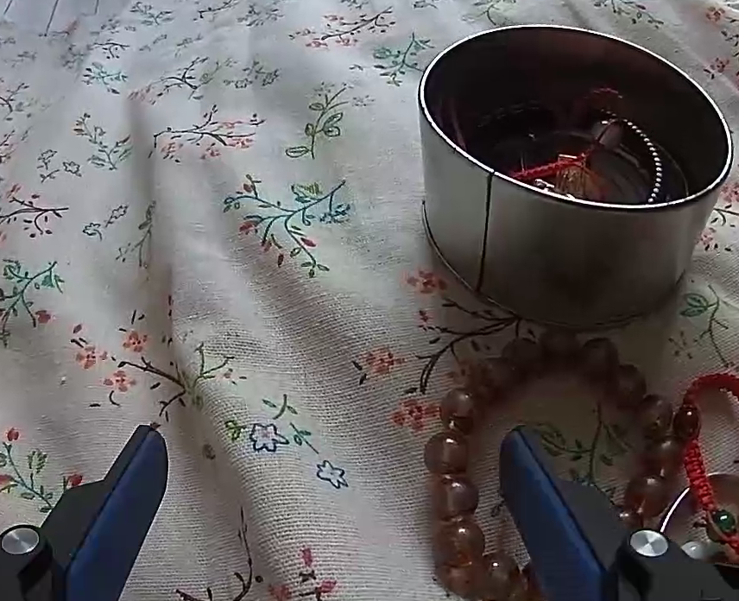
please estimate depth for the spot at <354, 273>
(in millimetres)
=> 170 millimetres
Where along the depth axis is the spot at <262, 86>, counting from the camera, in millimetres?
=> 250 millimetres
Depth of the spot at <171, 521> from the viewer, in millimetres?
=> 137 millimetres
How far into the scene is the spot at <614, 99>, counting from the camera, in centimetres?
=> 16.7 centimetres
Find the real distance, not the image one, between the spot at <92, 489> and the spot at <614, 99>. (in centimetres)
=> 19.4 centimetres
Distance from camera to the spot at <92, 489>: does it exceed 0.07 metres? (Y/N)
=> Y
